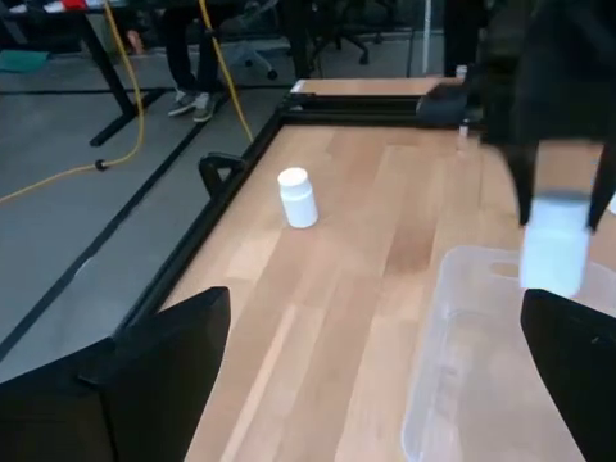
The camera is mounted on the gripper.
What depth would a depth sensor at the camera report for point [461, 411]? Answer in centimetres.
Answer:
33.8
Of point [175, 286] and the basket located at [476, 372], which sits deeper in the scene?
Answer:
point [175, 286]
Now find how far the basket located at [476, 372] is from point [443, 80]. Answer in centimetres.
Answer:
60.3
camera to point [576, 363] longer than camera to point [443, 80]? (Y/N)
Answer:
N
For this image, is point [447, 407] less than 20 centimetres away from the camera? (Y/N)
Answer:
N
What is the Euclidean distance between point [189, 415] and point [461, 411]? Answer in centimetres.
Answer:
31.5
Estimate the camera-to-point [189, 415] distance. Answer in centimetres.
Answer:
8.6
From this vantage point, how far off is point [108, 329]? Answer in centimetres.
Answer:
166.6
